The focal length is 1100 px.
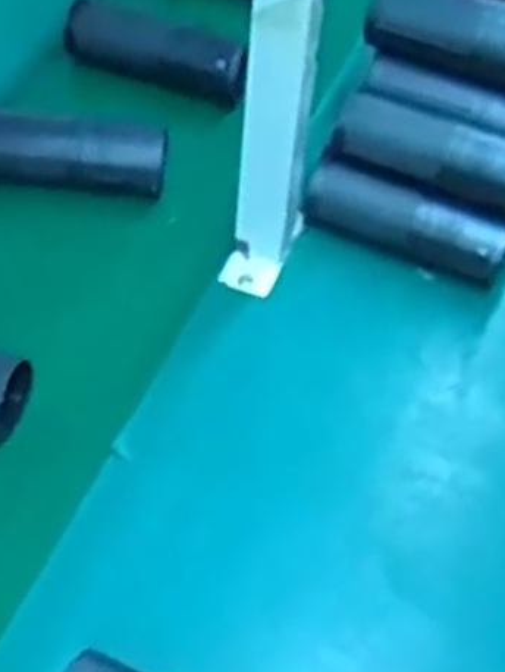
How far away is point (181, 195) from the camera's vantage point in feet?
3.099

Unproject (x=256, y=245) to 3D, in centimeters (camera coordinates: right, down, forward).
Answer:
(0.3, -6.9, 86.4)

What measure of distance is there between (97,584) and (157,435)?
0.362ft

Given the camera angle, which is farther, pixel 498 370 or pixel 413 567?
pixel 498 370

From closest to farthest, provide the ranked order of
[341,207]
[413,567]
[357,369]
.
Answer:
[413,567], [357,369], [341,207]

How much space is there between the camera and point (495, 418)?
0.787 m

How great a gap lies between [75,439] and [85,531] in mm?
67

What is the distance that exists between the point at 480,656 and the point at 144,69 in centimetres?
60.3

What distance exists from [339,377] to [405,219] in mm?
151

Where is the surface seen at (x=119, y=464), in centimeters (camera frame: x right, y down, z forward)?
(-8.9, 8.7, 74.7)

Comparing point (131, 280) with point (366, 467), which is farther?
point (131, 280)

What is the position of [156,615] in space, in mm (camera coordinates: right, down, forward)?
(-61, 178, 696)

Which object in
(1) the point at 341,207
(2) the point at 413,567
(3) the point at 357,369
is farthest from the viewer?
(1) the point at 341,207

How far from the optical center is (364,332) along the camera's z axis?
0.823 meters

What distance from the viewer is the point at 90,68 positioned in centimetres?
103.0

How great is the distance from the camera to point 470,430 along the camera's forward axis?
78.4cm

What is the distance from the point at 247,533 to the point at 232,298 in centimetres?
20.4

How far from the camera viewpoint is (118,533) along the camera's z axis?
72.3cm

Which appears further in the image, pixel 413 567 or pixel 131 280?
pixel 131 280

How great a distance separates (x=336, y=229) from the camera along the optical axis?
889 mm

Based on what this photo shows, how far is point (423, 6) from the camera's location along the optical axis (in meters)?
0.919

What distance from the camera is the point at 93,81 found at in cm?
103.4

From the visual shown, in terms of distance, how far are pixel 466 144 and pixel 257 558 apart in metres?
0.357
